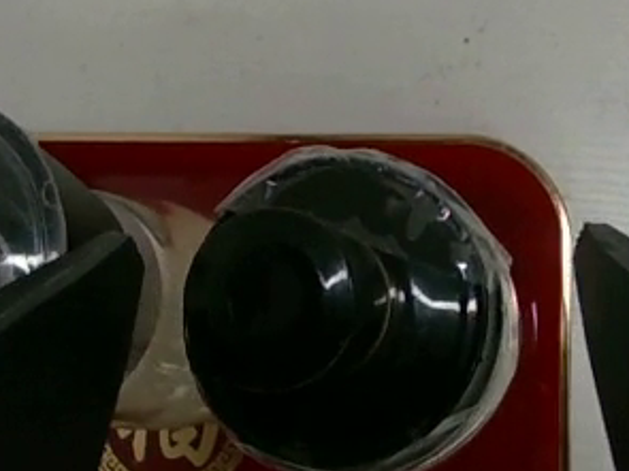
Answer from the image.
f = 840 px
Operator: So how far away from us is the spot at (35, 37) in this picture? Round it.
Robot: The spot at (35, 37) sits 12 inches from the camera.
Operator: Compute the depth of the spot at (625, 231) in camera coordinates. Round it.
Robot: From the look of it, the spot at (625, 231) is 10 inches from the camera.
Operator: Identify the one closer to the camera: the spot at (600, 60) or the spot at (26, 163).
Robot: From the camera's viewpoint, the closer of the spot at (600, 60) and the spot at (26, 163) is the spot at (26, 163).
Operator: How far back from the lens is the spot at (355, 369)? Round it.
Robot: In this image, the depth of the spot at (355, 369) is roughly 5 inches.
